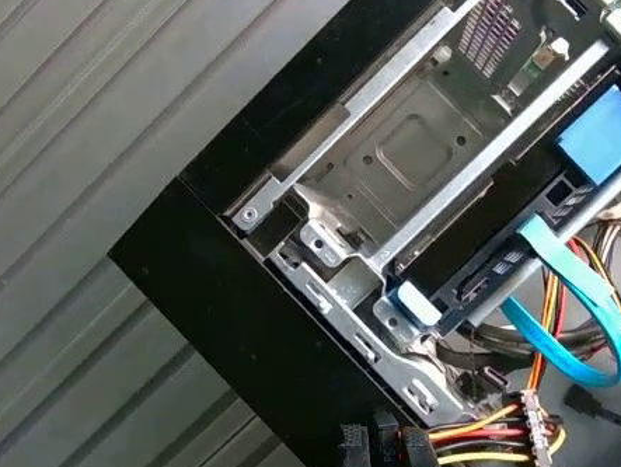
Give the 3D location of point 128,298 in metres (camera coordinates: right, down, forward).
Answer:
(-0.118, 0.042, 0.370)

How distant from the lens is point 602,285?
6.48 inches

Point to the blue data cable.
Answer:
(617, 330)

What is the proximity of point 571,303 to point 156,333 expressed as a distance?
260mm

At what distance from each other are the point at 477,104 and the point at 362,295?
0.19 metres

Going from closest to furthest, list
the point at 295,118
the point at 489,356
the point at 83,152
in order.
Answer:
the point at 295,118
the point at 489,356
the point at 83,152

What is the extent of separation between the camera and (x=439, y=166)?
33.1cm

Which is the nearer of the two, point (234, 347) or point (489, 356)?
point (234, 347)

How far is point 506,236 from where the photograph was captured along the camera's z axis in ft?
0.59

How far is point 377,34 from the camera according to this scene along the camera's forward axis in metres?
0.17

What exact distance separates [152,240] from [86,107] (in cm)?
23.2

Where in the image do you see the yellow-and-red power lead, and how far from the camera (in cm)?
(482,424), 16.3 cm

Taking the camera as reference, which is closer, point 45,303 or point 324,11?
point 324,11

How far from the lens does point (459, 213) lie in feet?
0.60

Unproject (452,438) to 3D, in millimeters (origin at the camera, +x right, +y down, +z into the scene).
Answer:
(43, 62, 164)

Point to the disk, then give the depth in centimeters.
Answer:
[498,250], 18.2 centimeters

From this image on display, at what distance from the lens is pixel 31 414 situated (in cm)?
38.2

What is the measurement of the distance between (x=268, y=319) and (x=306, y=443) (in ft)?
0.13

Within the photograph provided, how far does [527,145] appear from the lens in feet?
0.59

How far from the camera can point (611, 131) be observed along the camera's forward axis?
171 millimetres
